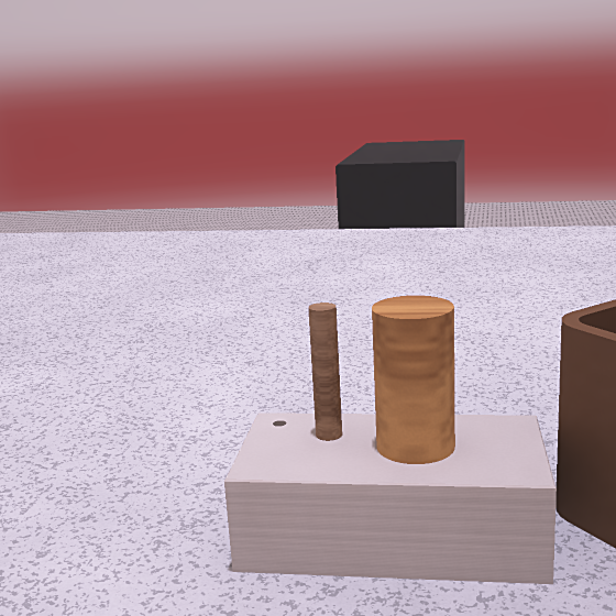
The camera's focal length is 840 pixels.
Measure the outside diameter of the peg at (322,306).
~0.008 meters.

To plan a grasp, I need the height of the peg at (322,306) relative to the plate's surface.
~0.042 meters.

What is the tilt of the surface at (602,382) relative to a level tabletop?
~90 deg.

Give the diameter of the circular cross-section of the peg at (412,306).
~0.023 meters.

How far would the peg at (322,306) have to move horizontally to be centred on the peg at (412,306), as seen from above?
~0.028 meters.

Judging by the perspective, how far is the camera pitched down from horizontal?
~17 deg.

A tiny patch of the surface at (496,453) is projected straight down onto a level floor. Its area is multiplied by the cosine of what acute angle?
~0 deg.

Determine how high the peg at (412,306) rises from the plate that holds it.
~0.043 meters.

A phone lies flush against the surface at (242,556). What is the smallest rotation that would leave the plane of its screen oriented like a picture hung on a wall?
~0 deg.

